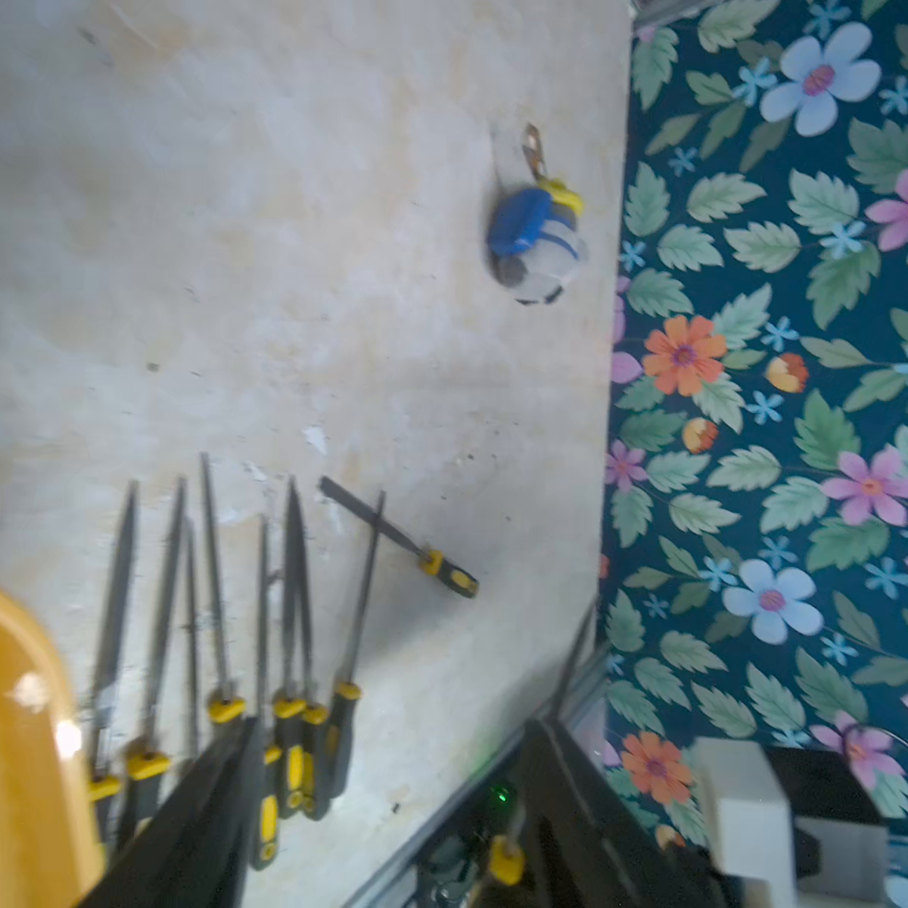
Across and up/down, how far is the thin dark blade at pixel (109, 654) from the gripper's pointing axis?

Left by 12.6 cm / down by 8.0 cm.

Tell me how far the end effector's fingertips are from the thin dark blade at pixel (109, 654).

Approx. 17.7 cm.

